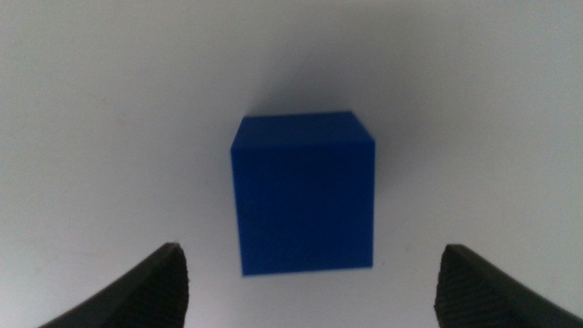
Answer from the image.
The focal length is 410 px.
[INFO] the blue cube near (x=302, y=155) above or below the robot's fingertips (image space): above
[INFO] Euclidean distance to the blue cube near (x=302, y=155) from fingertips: 1.6 inches
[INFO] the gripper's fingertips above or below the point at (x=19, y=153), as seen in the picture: below
